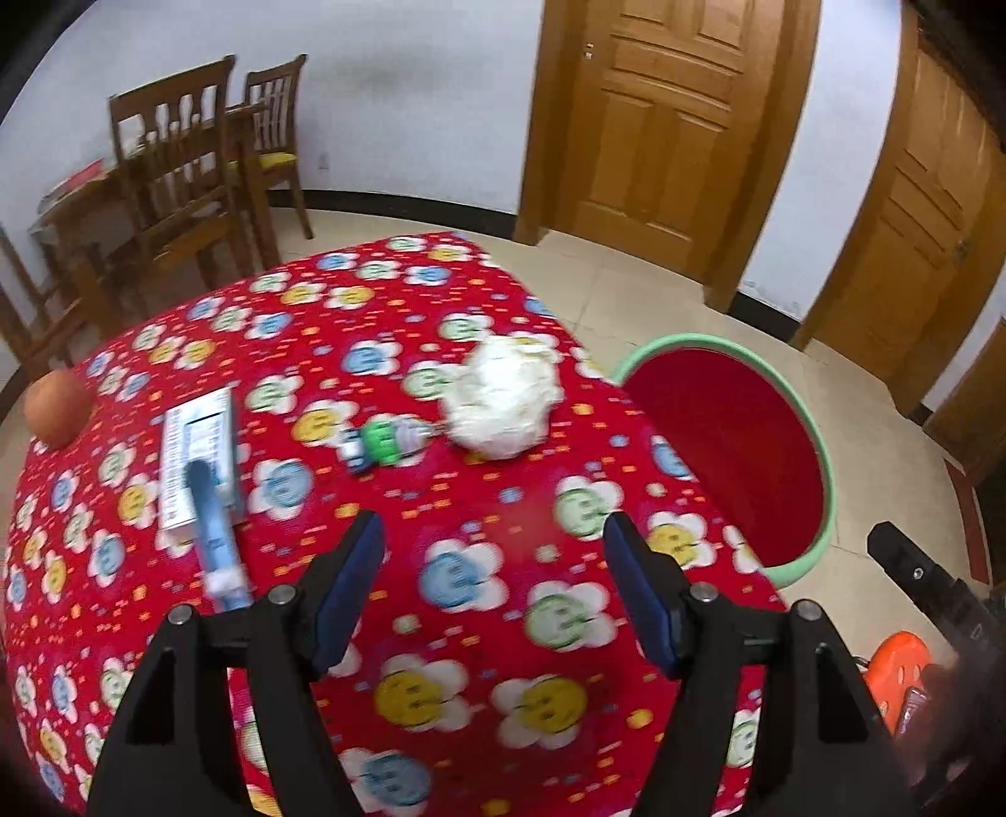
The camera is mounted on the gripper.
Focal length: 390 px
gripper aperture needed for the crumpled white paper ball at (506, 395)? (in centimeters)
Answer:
around 6.5 cm
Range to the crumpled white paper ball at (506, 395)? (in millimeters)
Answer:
around 184 mm
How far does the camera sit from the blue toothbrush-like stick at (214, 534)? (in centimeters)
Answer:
around 13.9 cm
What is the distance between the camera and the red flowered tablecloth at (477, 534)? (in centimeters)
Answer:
around 17.9 cm
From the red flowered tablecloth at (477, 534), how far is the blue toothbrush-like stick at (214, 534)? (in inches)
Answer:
around 5.1 in
